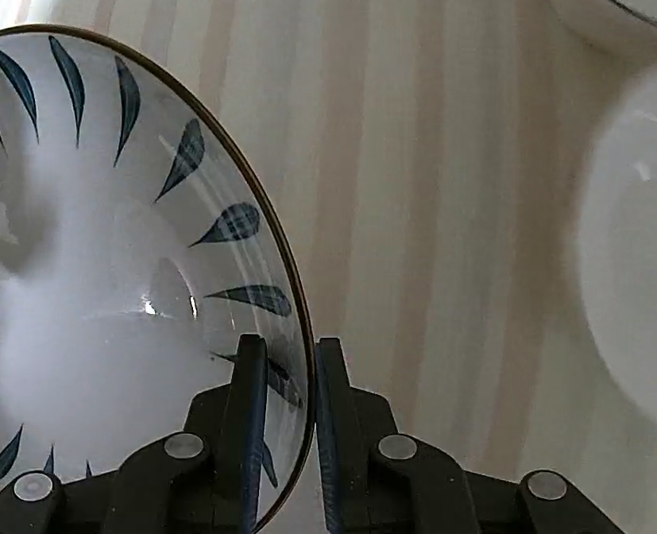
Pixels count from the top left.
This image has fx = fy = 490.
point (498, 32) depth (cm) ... 18.3
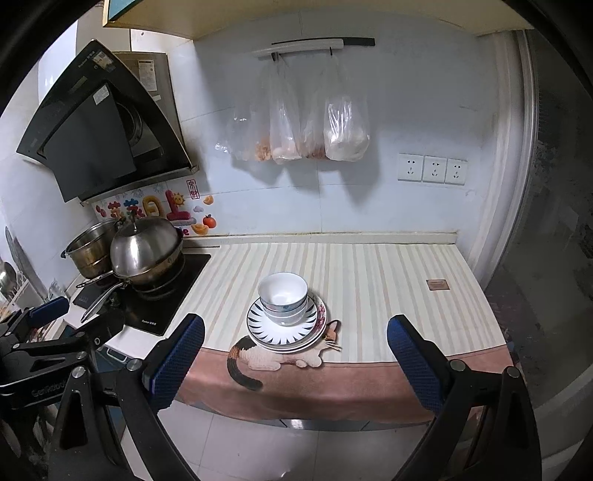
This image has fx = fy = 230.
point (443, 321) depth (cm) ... 52.8
